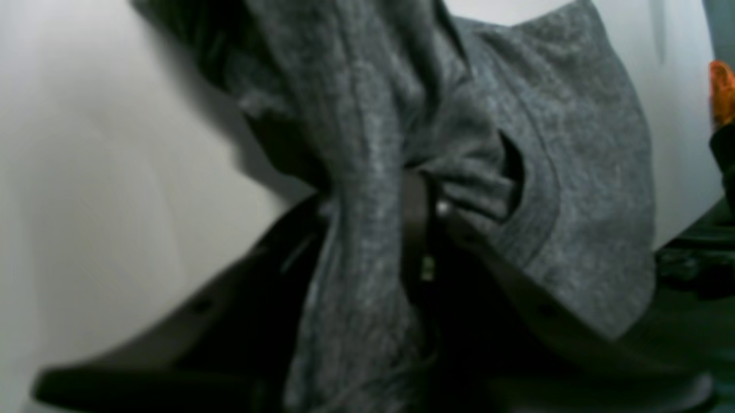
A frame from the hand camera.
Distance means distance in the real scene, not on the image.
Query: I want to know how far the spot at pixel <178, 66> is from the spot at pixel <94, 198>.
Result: 3.9 cm
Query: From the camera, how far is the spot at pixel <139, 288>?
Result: 7.9 cm
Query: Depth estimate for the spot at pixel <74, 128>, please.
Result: 7.1 cm
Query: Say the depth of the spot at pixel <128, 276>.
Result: 7.7 cm
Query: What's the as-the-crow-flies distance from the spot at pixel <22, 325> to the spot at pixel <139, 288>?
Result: 2.2 cm
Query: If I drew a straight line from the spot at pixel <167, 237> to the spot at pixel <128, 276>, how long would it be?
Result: 1.2 cm
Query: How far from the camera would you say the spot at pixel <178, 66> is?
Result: 8.1 cm
